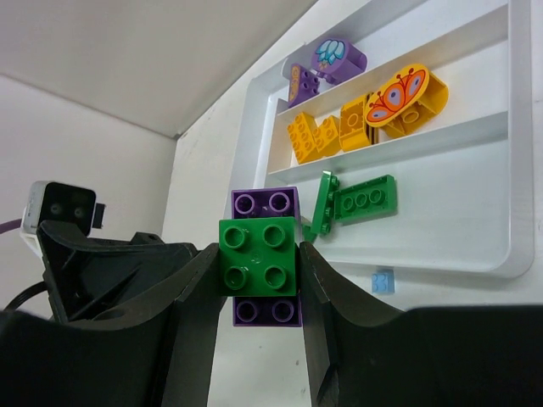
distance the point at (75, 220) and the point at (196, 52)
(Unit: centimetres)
roughly 48.1 cm
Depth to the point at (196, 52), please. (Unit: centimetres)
roughly 64.0 cm
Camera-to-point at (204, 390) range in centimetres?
roughly 10.2 cm
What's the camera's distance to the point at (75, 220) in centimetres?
roughly 27.0 cm
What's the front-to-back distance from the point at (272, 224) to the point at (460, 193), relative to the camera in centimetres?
roughly 11.6 cm
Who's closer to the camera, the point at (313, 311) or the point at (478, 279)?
the point at (313, 311)
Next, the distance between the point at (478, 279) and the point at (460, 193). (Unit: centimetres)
roughly 6.3 cm
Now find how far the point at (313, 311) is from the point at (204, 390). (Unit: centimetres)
roughly 4.4 cm
